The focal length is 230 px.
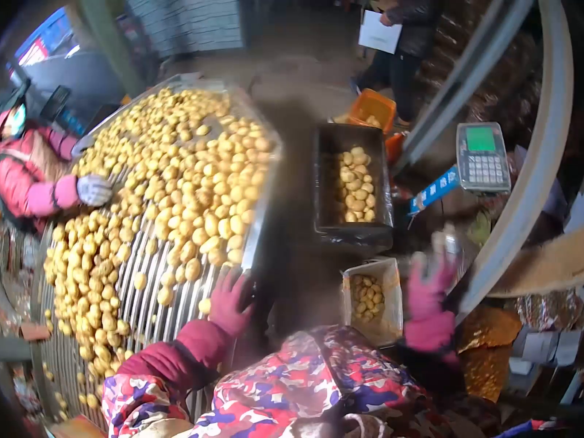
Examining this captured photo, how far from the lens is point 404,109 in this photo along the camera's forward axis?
156.5cm

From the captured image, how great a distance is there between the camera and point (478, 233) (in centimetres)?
120.1

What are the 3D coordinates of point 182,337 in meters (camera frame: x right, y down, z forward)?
(-0.214, 0.229, 0.352)

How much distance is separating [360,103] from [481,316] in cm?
156.3

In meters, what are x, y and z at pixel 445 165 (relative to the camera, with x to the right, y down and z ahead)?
(1.059, -0.370, 1.251)

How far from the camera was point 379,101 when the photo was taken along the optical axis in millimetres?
1104

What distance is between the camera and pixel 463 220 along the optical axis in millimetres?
1336

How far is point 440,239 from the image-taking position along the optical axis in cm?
32.8

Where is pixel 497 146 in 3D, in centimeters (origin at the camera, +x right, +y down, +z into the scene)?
(53.5, -19.2, 37.4)

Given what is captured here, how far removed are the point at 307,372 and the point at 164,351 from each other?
0.858 ft

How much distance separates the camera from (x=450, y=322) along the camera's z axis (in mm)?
309

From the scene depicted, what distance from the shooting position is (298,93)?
2.04 metres

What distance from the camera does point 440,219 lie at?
1490mm

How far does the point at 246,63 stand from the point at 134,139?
1623 mm

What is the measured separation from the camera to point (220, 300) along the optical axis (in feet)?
1.42
